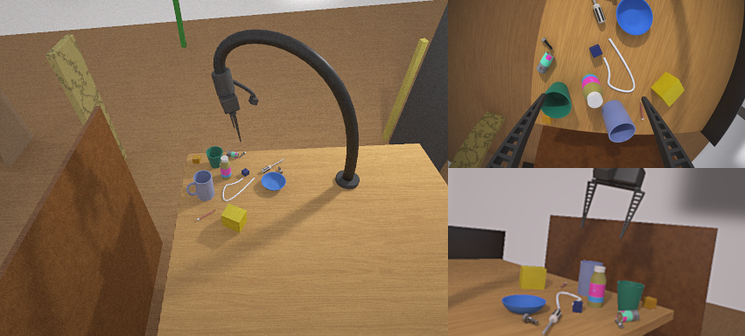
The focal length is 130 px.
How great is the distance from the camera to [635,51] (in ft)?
1.079

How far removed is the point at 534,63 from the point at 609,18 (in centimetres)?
21.9

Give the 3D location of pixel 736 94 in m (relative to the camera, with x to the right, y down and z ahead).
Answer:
(0.793, 0.059, 0.407)

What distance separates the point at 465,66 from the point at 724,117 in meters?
2.380

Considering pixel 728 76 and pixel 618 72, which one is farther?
pixel 728 76

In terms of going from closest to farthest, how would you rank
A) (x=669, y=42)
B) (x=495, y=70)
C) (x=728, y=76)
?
(x=669, y=42) → (x=728, y=76) → (x=495, y=70)

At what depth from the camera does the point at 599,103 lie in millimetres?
247

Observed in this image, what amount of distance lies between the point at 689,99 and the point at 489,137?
1.659 metres

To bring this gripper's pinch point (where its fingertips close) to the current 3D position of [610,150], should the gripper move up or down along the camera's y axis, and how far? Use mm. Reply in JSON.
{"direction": "down", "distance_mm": 416}

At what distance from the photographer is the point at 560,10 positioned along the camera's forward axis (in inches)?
10.21

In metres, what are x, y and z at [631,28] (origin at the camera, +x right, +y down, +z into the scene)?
(0.090, -0.140, 0.293)

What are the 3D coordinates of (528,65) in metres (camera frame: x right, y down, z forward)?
(-0.649, -0.179, 1.087)

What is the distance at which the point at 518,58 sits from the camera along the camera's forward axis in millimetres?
1043

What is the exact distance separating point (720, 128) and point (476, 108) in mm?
2456

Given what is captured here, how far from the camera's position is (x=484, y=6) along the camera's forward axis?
74.5 centimetres

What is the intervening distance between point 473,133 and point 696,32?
1886mm

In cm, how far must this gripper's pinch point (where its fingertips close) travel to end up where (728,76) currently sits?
85.0

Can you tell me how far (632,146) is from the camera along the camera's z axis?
2.682ft

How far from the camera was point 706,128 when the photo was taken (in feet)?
1.857

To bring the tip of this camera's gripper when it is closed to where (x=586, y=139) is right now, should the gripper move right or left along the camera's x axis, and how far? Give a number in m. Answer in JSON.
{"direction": "left", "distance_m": 0.061}

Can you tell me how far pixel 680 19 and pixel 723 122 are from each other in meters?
0.664

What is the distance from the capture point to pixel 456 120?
45.82 inches

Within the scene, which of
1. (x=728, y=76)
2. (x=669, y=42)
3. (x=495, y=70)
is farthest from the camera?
(x=495, y=70)

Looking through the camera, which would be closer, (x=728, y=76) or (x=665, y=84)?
(x=665, y=84)

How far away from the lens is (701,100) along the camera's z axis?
18.47 inches

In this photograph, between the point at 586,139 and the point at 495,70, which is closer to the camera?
the point at 586,139

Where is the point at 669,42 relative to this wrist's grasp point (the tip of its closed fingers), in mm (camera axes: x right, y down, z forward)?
(227, -139, 199)
